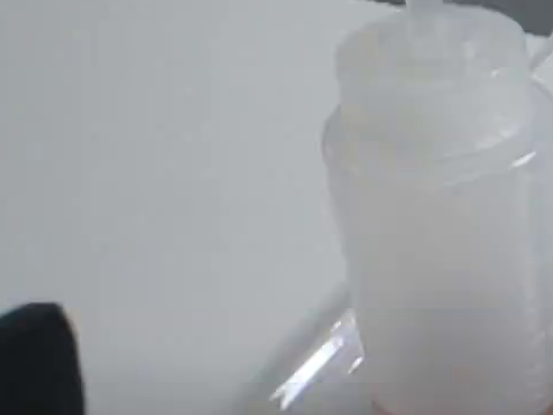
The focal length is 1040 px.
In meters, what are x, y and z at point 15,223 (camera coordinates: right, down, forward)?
(-0.132, 0.007, 0.569)

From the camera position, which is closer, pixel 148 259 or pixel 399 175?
pixel 399 175

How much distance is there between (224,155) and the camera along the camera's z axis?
0.60m

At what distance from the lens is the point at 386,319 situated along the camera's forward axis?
0.30 m

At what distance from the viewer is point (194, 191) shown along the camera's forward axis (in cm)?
57.4

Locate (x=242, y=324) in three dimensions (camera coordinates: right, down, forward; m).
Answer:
(-0.014, 0.052, 0.478)

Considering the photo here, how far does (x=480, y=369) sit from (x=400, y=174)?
0.222ft

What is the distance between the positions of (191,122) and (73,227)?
0.11 meters

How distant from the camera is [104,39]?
0.75m

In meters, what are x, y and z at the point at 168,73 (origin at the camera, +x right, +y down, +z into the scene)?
(-0.069, -0.087, 0.693)

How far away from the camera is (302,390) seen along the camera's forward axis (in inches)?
17.21

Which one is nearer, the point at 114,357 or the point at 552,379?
the point at 552,379

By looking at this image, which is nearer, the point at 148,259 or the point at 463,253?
the point at 463,253

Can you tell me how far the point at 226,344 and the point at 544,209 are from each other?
0.701 ft

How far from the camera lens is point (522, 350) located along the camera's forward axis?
0.30 meters

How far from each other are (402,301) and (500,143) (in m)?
0.06

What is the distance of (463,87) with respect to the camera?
0.27 metres

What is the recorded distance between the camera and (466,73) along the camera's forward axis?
0.27 meters

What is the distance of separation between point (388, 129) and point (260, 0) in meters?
0.53

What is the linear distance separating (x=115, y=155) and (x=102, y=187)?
0.03 meters

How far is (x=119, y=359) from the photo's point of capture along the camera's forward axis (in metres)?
0.47
